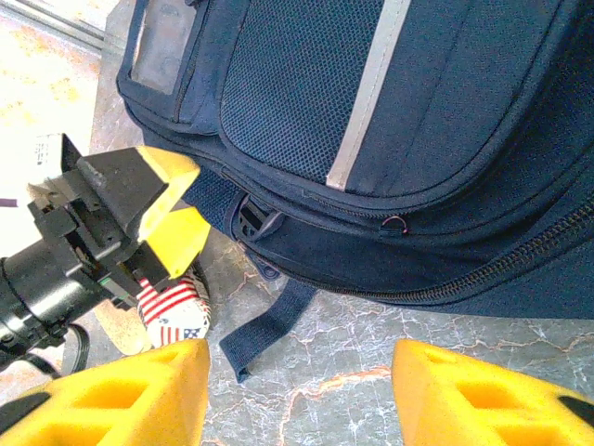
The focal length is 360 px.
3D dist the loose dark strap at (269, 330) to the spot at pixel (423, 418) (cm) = 19.3
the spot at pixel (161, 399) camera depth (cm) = 6.4
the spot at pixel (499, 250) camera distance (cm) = 14.9
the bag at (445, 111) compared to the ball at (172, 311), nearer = bag
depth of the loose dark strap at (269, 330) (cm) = 25.6
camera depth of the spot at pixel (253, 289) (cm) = 27.8
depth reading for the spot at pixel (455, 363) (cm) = 7.6
